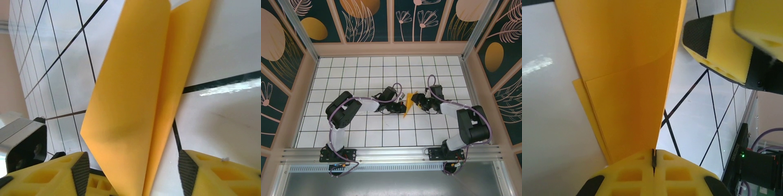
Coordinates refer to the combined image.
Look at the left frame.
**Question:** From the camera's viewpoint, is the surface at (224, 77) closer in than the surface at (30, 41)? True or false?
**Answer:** true

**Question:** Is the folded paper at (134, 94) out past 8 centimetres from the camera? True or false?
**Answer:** true

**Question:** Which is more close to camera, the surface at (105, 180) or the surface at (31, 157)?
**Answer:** Going with the surface at (31, 157).

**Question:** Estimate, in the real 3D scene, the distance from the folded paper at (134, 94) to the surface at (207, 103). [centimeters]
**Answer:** It comes to 4.5 centimetres.

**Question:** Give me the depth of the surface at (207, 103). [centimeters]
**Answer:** The camera is 9.8 centimetres from the surface at (207, 103).

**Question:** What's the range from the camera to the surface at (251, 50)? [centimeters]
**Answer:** Its depth is about 7.8 centimetres.

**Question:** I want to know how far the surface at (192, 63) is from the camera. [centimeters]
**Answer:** About 10.1 centimetres from the camera.

